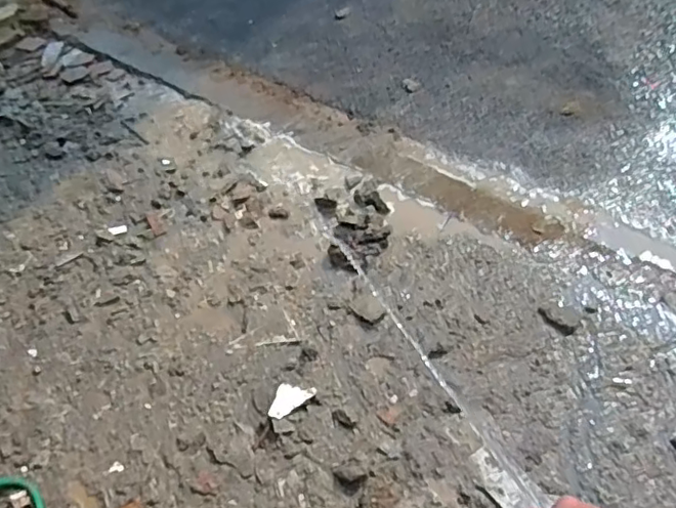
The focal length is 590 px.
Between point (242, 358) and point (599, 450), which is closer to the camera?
point (599, 450)

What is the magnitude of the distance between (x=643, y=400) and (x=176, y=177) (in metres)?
1.598

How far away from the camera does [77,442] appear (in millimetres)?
1501

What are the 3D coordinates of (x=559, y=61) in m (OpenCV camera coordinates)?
(0.866, -0.750, 2.288)

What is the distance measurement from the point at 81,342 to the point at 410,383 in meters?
0.946

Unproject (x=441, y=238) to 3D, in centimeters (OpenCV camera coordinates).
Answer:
(32.2, -4.9, 181.5)

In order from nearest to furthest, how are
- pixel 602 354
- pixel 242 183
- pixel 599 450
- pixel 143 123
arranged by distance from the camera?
pixel 599 450
pixel 602 354
pixel 242 183
pixel 143 123

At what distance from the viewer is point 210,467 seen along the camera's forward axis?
141.3 centimetres

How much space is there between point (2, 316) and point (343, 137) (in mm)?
1249

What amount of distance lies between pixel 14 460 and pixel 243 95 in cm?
149.6

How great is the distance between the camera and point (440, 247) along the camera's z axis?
70.43 inches

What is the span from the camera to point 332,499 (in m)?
1.352

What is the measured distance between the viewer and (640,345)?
154.7 centimetres

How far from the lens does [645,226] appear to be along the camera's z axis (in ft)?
5.918

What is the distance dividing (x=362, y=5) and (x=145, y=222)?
142.1cm

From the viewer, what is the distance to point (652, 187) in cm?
187.0

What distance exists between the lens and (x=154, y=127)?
7.404 feet

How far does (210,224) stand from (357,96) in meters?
0.792

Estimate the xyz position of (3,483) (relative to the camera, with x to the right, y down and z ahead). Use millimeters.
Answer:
(-815, 561, 1428)

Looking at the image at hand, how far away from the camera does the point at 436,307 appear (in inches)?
65.20

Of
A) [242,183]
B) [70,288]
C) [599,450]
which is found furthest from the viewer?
[242,183]

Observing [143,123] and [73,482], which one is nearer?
[73,482]
